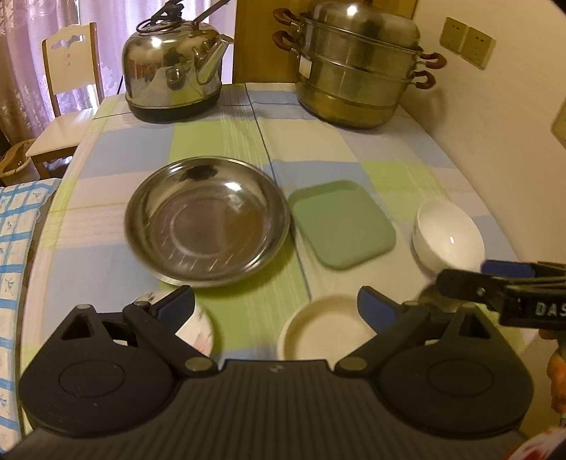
Give a pixel on a white bowl, and its distance along the optical axis in centimeters.
[448, 237], 34 centimeters
How far does the steel kettle lie from the point of view of this shot in centimeters? Round it.
Approximately 41 centimeters
